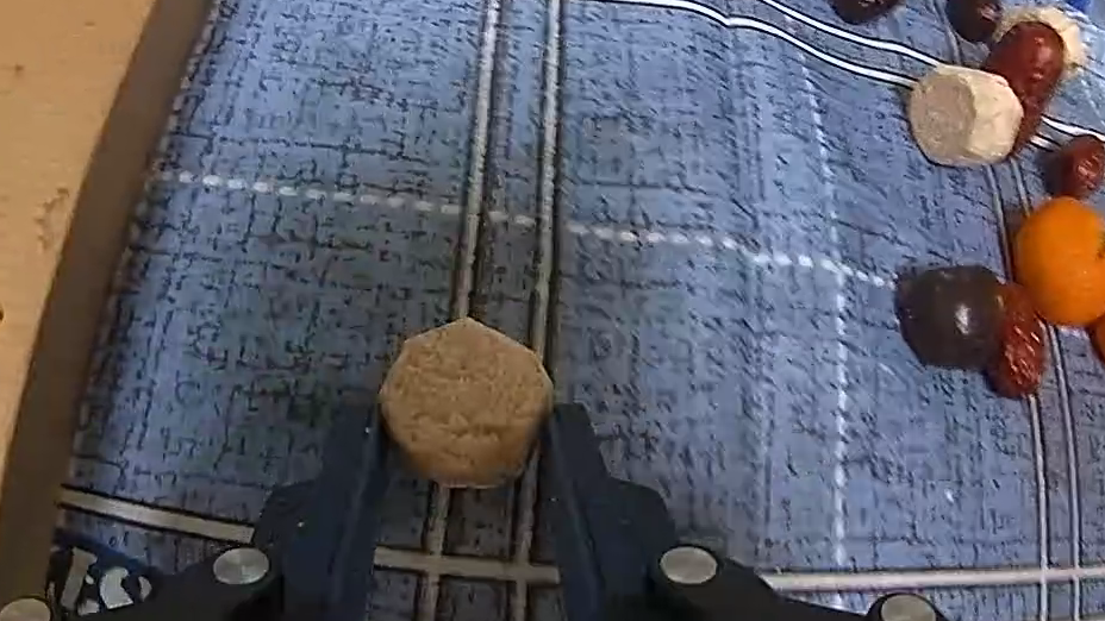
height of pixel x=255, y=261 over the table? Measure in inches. About 0.0 inches
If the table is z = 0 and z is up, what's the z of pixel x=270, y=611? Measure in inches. About 1.8 inches
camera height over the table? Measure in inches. About 5.2 inches
